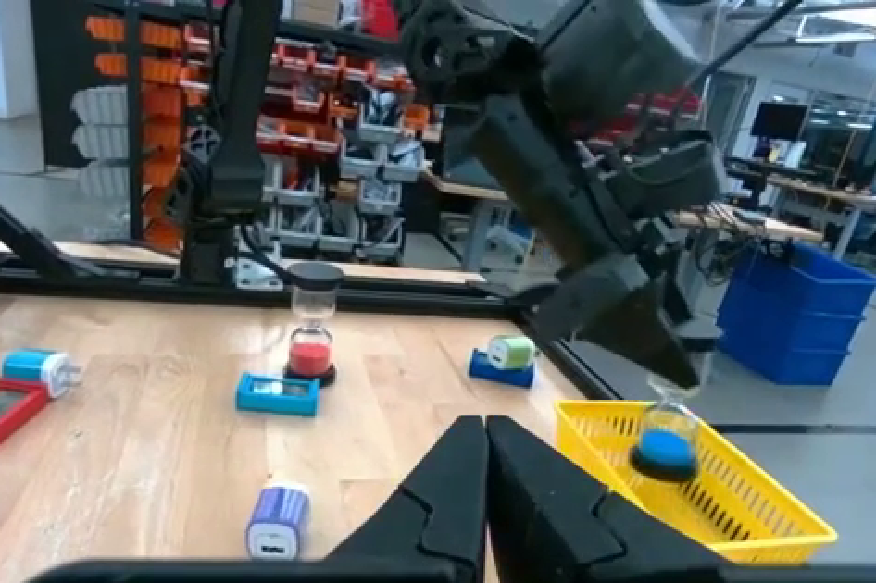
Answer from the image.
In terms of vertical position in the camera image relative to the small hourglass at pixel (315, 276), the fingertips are further down.
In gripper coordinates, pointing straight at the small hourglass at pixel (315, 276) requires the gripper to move down.
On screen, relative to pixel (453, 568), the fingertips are higher.
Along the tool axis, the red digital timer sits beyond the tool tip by 270 mm.
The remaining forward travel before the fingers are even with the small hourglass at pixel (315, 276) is 391 mm.
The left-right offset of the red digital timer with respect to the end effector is 296 mm to the left.
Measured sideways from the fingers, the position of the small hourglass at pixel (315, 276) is 102 mm to the left.
